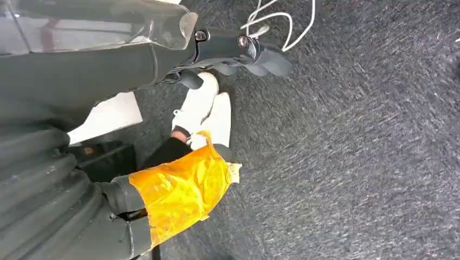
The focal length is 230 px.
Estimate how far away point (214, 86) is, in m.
0.745
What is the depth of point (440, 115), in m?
0.474
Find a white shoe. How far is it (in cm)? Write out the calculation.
Pixel: (192, 113)
Opposite edges: (181, 127), (214, 77)
Apparent span = √((214 − 181)² + (127 − 77)²) = 60 px
Physical span ≈ 19.5 cm
Distance from the camera = focal length × physical span / apparent span = 230 × 19.5 / 60 = 74.8 cm
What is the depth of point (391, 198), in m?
0.520
